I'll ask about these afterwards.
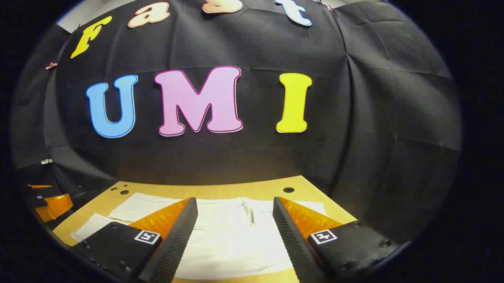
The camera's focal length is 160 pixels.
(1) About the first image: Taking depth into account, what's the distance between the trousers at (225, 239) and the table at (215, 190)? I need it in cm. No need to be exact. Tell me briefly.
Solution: Approximately 34 cm.
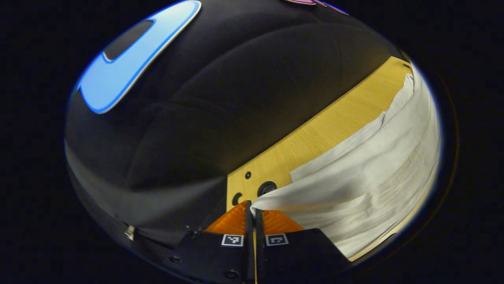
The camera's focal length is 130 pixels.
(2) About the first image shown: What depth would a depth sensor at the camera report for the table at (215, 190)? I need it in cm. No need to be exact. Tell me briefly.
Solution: The depth is 67 cm.
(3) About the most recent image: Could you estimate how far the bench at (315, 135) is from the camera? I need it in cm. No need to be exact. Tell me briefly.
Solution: Somewhere near 28 cm.
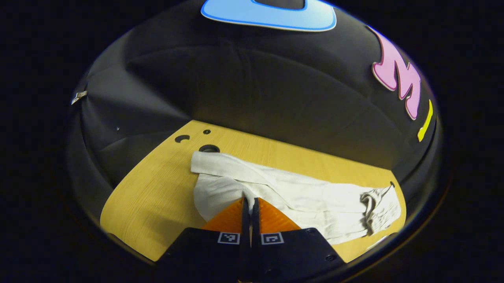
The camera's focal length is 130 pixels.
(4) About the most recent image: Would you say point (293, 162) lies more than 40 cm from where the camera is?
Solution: no
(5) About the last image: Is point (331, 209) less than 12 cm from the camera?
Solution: no
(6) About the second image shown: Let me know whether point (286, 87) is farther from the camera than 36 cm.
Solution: no
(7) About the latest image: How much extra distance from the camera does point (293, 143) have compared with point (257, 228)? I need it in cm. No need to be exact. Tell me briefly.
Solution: By about 31 cm.
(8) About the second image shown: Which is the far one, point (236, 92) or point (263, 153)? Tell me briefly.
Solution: I'd go with point (263, 153).
